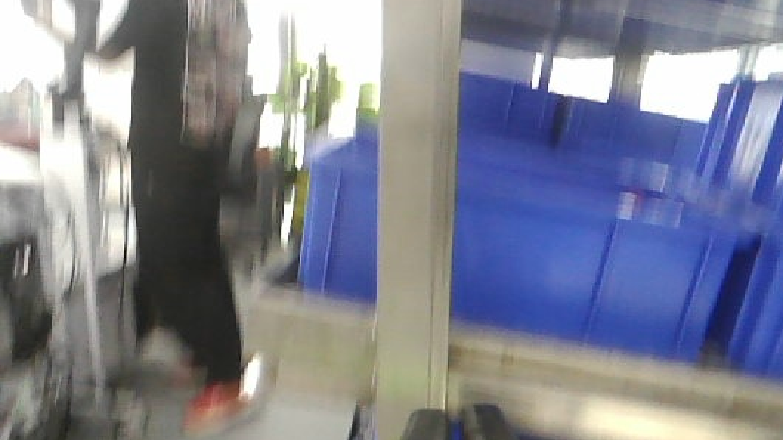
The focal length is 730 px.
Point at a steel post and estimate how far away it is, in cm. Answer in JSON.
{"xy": [417, 174], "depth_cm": 59.9}
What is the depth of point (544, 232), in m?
0.757
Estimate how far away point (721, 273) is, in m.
0.771
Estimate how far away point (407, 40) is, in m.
0.565
